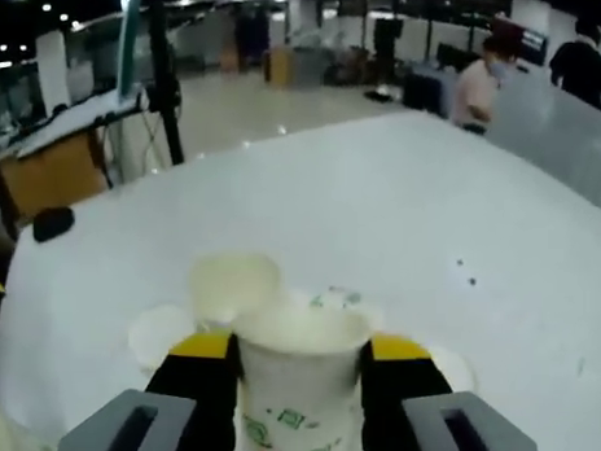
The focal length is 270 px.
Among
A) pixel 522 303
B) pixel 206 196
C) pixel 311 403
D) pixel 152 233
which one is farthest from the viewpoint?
pixel 206 196

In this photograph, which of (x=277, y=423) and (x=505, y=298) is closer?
(x=277, y=423)

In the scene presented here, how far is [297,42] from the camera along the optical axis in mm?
4408

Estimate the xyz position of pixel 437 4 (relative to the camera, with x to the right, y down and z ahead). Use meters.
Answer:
(2.431, -3.817, 3.183)

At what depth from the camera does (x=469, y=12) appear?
115.06 inches

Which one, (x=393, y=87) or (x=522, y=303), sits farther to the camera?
(x=393, y=87)

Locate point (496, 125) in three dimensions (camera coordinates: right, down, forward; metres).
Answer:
(0.621, -0.307, 0.662)

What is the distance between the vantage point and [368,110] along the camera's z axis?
3529 mm

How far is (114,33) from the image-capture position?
3433mm

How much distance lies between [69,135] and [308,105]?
3.69 meters

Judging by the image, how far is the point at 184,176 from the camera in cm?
47.5

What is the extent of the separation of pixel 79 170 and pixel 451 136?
78.14 inches

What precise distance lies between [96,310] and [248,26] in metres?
5.63

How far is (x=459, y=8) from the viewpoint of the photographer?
2.99 m

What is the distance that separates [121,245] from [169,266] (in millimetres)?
99

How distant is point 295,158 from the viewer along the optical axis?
530 mm

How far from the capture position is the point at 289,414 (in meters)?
0.08

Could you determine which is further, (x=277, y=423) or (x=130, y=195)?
(x=130, y=195)

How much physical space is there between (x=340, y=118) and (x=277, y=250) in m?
3.22

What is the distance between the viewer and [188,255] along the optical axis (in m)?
0.32

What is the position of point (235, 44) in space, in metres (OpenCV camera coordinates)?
(-1.276, -3.529, 4.435)

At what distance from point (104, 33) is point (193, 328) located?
6.18 metres

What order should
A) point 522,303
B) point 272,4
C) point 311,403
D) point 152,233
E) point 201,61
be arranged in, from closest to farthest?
point 311,403, point 522,303, point 152,233, point 272,4, point 201,61
